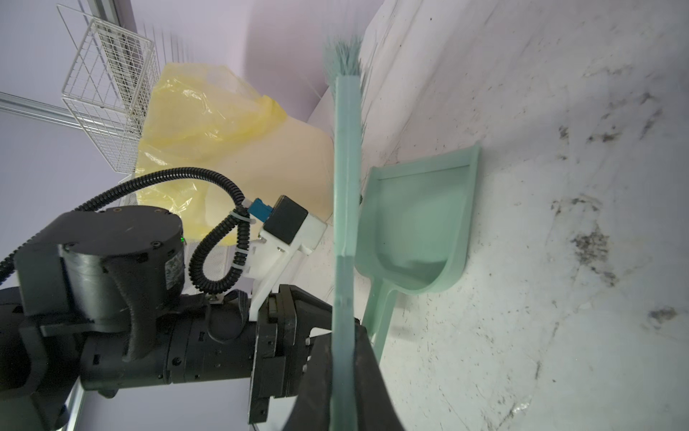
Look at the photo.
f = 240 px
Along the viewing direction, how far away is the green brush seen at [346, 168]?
89 millimeters
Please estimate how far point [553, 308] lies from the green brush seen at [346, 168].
155 millimeters
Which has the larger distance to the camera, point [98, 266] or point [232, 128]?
point [232, 128]
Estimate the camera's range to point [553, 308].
146 millimeters
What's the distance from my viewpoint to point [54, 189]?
613 millimeters
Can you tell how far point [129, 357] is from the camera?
152 millimeters
